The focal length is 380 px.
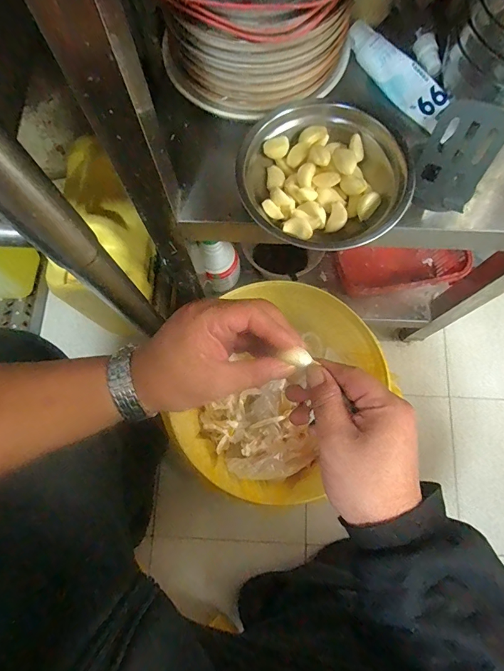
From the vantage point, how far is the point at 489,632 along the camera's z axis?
0.743 feet

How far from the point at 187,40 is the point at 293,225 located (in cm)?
18.6

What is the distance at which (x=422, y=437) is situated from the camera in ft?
2.572

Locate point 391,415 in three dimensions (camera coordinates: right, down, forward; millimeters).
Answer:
(94, 54, 256)

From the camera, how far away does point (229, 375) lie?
28.7 cm

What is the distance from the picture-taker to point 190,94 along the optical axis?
0.391 metres

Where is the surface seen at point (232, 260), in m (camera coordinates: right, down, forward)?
(-0.032, -0.121, 0.608)

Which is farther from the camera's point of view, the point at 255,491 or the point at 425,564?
the point at 255,491

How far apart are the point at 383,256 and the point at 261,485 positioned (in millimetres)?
465

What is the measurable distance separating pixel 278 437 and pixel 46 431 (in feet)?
1.097

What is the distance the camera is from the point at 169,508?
0.786 m

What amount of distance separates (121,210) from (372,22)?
1.343 feet

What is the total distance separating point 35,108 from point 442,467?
967 mm

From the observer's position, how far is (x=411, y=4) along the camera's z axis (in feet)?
1.515

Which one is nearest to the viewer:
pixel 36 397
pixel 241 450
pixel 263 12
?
pixel 36 397

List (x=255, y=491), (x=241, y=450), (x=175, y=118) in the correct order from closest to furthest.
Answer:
(x=175, y=118) < (x=255, y=491) < (x=241, y=450)

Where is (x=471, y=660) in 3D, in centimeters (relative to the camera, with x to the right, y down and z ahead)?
(12.4, 18.4, 21.5)

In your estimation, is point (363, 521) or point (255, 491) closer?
point (363, 521)

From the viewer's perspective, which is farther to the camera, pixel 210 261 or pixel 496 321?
pixel 496 321

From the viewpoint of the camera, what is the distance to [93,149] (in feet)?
1.839

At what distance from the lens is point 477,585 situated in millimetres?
243

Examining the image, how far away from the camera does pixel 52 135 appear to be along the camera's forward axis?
647mm

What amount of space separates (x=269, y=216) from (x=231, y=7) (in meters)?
0.168
